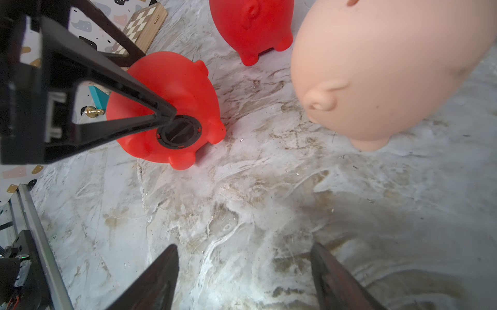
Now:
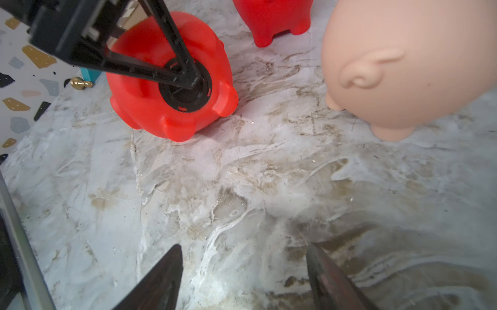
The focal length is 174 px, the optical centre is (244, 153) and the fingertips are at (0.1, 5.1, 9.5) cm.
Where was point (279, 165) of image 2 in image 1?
[266, 179]
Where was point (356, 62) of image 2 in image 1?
[312, 90]
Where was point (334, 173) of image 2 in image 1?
[316, 185]
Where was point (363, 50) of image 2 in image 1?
[318, 78]
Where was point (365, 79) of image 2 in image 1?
[321, 105]
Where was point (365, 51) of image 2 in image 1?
[318, 80]
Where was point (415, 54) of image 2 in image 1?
[359, 82]
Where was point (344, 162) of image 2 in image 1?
[325, 174]
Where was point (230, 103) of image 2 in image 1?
[219, 134]
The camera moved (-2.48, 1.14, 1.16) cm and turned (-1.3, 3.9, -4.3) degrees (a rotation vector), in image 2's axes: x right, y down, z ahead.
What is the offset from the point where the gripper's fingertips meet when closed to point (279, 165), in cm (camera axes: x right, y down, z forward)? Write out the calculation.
Same point in image 1: (266, 179)
Lens distortion: small
Corrected for the turn = (266, 179) rotated by (1.3, -3.9, 4.3) degrees = (252, 176)
Shift in x = 252 - 279 = -27 px
Pixels from centre = 252 - 244 = 8 px
Depth = (focal length * move right - pixels from centre * move ahead) / shift = (174 * (-2.48) - 8 * 1.16) / (-27) = (-431.52 - 9.28) / (-27) = -440.8 / (-27) = 16.3 cm
Right of the camera = (x - centre x) * depth / focal length = (279 - 244) * 16.3 / 174 = 3.3 cm
Down from the camera = (y - centre y) * depth / focal length = (165 - 153) * 16.3 / 174 = 1.1 cm
Offset = (right, down, depth) - fingertips = (3.3, 1.1, 16.3) - (0.1, 5.1, 9.5) = (3.2, -4.0, 6.8) cm
Between the fingers? no
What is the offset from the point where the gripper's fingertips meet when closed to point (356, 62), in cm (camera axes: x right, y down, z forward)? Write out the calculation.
Same point in image 1: (312, 90)
Lens distortion: small
Corrected for the turn = (312, 90) rotated by (1.3, -3.9, 4.3) degrees = (304, 92)
Shift in x = 304 - 356 = -52 px
Pixels from centre = 304 - 244 = 60 px
Depth = (focal length * move right - pixels from centre * move ahead) / shift = (174 * (-2.48) - 60 * 1.16) / (-52) = (-431.52 - 69.6) / (-52) = -501.12 / (-52) = 9.6 cm
Right of the camera ≈ 6.2 cm
Down from the camera ≈ -4.7 cm
Offset = (right, down, depth) - fingertips = (6.2, -4.7, 9.6) - (0.1, 5.1, 9.5) = (6.1, -9.8, 0.1) cm
Between the fingers? no
